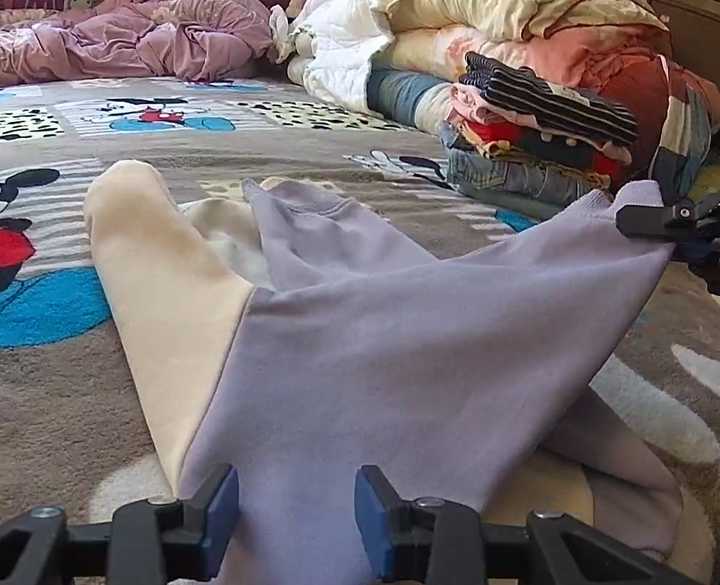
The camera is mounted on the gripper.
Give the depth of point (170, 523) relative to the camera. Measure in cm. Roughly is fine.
roughly 9 centimeters

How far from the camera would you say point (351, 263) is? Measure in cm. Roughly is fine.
roughly 35 centimeters

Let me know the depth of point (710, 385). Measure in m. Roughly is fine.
roughly 0.34 meters

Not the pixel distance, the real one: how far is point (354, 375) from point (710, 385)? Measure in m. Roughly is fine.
roughly 0.31 meters

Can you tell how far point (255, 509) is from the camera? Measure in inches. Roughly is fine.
roughly 6 inches

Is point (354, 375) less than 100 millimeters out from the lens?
no

